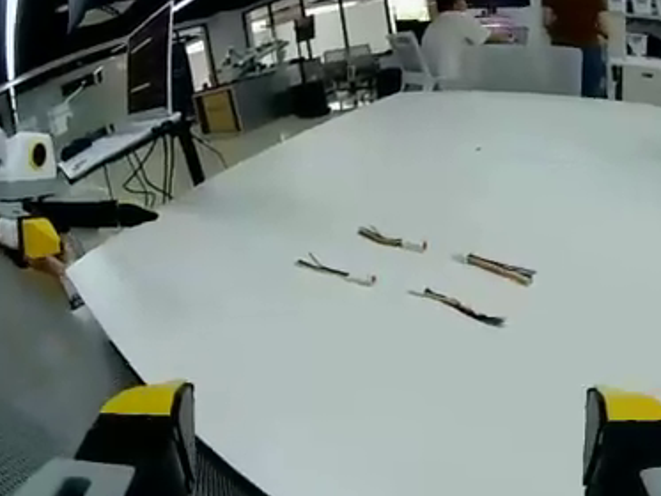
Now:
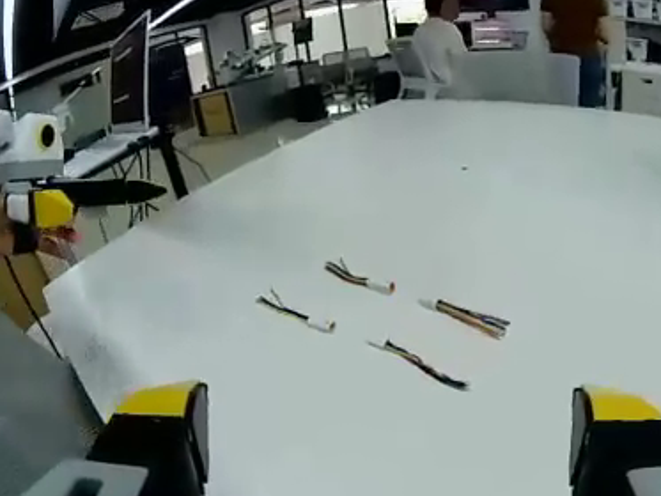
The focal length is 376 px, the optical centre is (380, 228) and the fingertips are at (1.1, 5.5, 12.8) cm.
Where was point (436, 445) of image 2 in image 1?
[481, 373]
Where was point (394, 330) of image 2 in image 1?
[431, 280]
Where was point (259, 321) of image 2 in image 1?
[300, 280]
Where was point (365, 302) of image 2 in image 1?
[401, 258]
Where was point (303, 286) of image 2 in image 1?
[340, 248]
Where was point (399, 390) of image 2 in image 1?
[439, 329]
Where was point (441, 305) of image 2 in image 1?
[472, 258]
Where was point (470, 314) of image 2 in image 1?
[499, 265]
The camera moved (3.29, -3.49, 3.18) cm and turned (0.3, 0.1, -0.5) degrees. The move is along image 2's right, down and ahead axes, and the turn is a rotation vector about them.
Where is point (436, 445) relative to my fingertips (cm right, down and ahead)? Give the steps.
Match in image 1: (481, 373)
Lens distortion: too large to triangulate
Estimated depth ≈ 20.5 cm
Right of the camera ≈ 3.5 cm
Down from the camera ≈ 13.6 cm
From the fingertips = (right, down, depth) − fingertips = (3.5, 13.6, 20.5) − (1.1, 5.5, 12.8) = (2.4, 8.1, 7.7) cm
Would closing now pinch that exact spot? no
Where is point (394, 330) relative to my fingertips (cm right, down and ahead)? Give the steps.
Match in image 1: (431, 280)
Lens distortion: small
With the camera's turn undone = (431, 280) rotated by (-0.3, -0.1, 0.5) degrees = (430, 282)
Disparity in y = 282 − 330 = -48 px
Pixels from centre = 282 − 228 = 54 px
Depth = (focal length × move down − pixels from centre × move ahead) / disparity = (376 × (-3.49) − 54 × 3.18) / (-48) = (-1312.24 − 171.72) / (-48) = -1483.96 / (-48) = 30.9 cm
Right of the camera ≈ 1.2 cm
Down from the camera ≈ 8.6 cm
From the fingertips = (right, down, depth) − fingertips = (1.2, 8.6, 30.9) − (1.1, 5.5, 12.8) = (0.1, 3.1, 18.1) cm
Would closing now pinch that exact spot? no
